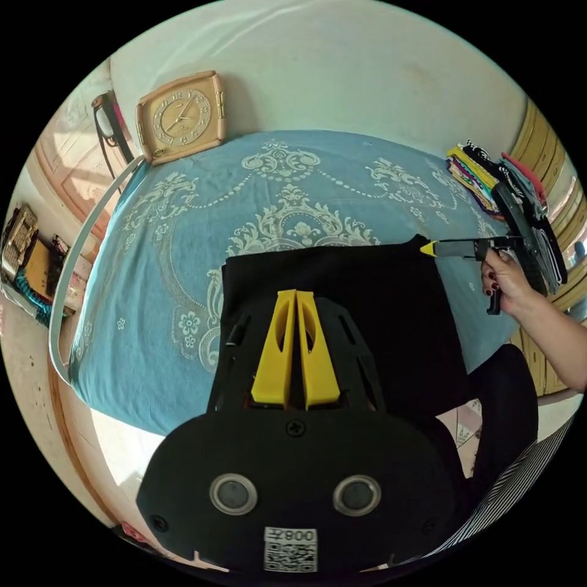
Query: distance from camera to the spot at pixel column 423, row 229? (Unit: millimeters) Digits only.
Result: 447
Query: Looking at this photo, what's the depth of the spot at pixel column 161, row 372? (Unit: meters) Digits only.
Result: 0.277
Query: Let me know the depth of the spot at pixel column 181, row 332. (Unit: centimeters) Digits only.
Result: 31.4
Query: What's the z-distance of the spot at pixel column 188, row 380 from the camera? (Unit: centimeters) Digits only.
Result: 27.8
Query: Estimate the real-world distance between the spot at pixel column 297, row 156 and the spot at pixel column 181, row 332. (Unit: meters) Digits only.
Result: 0.758
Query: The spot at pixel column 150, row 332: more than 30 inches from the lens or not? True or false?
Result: false
